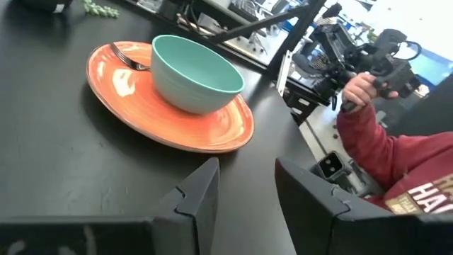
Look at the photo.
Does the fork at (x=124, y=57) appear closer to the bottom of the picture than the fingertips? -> No
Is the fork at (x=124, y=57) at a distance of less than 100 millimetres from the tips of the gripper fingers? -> No
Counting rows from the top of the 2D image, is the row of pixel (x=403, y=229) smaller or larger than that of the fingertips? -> Larger
